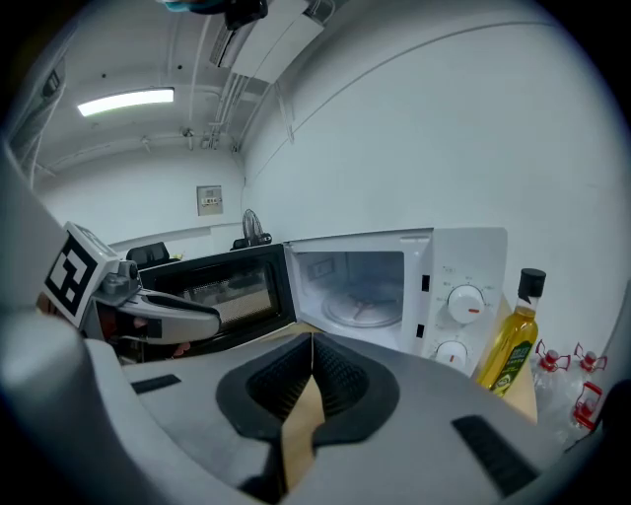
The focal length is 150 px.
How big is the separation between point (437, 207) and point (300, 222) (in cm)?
116.3

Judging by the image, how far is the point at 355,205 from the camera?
97.4cm

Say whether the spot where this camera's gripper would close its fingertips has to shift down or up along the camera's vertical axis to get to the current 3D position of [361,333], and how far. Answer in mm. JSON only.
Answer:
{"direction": "down", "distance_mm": 106}

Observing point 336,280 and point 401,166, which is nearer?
point 336,280

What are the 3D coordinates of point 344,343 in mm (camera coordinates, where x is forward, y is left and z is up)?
(84, -18, -54)

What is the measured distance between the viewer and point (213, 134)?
1.806m

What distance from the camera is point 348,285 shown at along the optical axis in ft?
1.778

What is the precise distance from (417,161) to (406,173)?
8.7 centimetres

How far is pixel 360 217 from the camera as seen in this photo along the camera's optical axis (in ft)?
3.166

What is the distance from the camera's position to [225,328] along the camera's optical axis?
313mm

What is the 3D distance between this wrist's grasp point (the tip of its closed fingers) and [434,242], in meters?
0.156

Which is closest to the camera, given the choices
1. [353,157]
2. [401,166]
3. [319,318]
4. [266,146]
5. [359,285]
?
[319,318]

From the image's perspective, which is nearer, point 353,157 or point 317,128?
point 353,157

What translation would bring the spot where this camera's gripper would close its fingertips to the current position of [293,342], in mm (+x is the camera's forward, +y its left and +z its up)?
(-20, 7, -2)

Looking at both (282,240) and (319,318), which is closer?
(319,318)

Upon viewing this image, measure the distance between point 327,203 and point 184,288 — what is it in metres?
1.091

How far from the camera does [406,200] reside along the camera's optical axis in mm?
721

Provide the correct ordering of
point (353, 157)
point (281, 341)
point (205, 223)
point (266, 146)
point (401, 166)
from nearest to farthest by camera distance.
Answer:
point (281, 341), point (401, 166), point (353, 157), point (266, 146), point (205, 223)

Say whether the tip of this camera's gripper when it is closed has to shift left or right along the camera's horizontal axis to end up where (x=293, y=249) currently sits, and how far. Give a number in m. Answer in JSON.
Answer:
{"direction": "left", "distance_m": 0.050}

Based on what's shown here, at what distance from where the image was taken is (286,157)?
1423 mm

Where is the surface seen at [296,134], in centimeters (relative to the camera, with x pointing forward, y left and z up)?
(124.7, 19.1, 122.7)

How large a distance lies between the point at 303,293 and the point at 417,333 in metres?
0.301

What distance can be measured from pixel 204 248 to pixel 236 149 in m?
1.965

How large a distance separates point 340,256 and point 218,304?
0.429m

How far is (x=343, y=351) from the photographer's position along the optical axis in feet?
0.245

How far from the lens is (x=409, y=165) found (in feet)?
2.146

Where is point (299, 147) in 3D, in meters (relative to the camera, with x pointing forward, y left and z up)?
(1.255, 0.156, 1.062)
